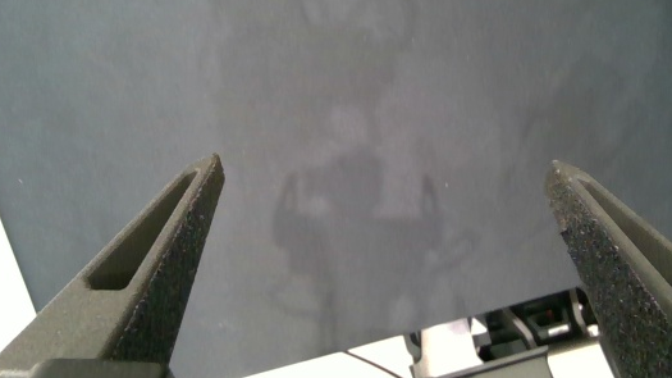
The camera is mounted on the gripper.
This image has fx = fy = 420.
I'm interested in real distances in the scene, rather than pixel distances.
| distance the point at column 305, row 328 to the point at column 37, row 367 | 30.0 centimetres. |
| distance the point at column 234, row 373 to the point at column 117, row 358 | 31.5 centimetres. |
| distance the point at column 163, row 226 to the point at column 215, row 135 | 24.5 centimetres. |
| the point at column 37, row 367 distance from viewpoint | 6.1 centimetres. |
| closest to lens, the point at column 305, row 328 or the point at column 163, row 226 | The point at column 163, row 226. |
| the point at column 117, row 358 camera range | 6.9 centimetres. |
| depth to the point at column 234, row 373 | 35.3 centimetres. |
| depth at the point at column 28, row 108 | 32.7 centimetres. |
